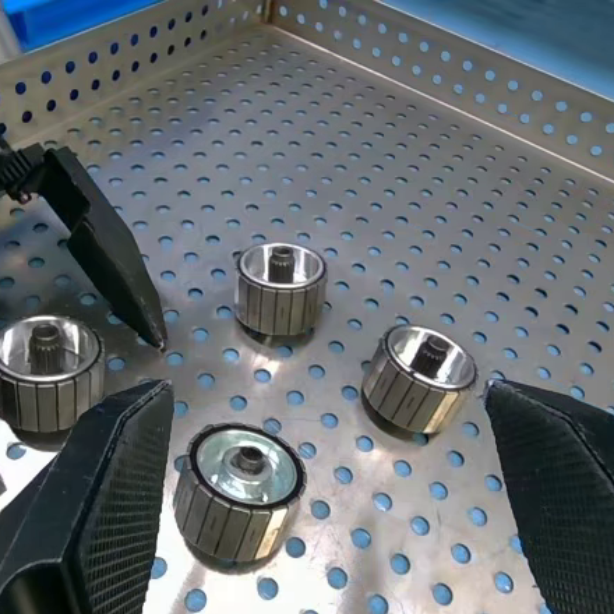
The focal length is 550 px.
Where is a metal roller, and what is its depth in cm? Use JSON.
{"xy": [419, 377], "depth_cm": 18.7}
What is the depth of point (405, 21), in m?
0.35
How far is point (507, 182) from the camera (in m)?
0.32
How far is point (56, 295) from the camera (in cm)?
22.0
